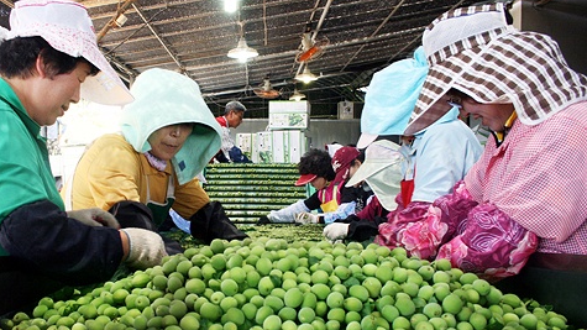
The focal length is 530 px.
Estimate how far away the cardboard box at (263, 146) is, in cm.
650.4
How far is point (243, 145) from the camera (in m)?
7.051
